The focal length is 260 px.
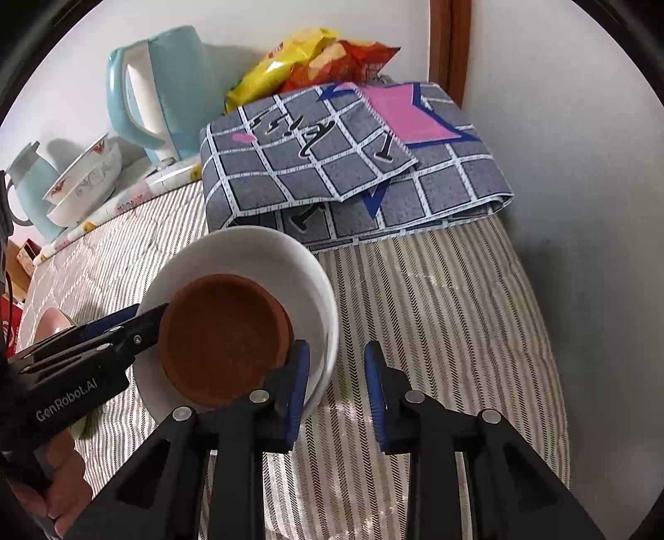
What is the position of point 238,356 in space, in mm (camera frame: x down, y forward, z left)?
(38, 121, 51)

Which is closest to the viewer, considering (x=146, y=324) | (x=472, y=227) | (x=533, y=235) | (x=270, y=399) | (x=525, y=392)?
(x=270, y=399)

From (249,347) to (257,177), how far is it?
12.4 cm

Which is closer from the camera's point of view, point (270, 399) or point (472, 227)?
point (270, 399)

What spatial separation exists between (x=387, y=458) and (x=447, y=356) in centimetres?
7.6

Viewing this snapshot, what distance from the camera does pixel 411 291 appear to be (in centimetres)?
17.8

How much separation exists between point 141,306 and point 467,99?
52.5 centimetres

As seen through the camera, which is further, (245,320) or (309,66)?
(309,66)

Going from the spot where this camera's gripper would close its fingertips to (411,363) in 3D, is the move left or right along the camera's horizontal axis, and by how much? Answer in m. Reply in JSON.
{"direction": "right", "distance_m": 0.047}

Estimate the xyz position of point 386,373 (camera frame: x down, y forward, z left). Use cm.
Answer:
(3.3, 9.0, -1.8)

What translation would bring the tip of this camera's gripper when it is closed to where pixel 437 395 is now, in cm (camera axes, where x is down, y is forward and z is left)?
(3.4, 1.3, -6.2)

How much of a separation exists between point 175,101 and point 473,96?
1.474ft

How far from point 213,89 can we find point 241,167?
0.651 ft

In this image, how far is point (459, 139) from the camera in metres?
0.18

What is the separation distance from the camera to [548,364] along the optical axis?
0.14 m

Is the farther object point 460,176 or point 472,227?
point 472,227

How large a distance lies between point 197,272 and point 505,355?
0.21 m

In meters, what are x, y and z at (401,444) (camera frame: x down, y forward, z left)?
(0.048, 0.063, -0.019)

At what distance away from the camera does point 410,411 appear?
0.07 m

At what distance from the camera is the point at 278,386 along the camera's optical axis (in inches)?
3.26

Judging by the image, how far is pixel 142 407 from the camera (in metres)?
0.15

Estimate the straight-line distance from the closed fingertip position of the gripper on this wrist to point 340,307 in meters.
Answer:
0.05

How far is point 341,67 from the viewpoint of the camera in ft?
0.63

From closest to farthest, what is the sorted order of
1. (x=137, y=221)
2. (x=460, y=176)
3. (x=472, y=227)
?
(x=460, y=176), (x=472, y=227), (x=137, y=221)

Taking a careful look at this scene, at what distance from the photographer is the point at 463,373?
148 millimetres

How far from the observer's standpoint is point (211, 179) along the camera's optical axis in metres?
0.17

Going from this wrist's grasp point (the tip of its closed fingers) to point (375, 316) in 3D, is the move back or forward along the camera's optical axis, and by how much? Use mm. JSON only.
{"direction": "forward", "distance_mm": 42}
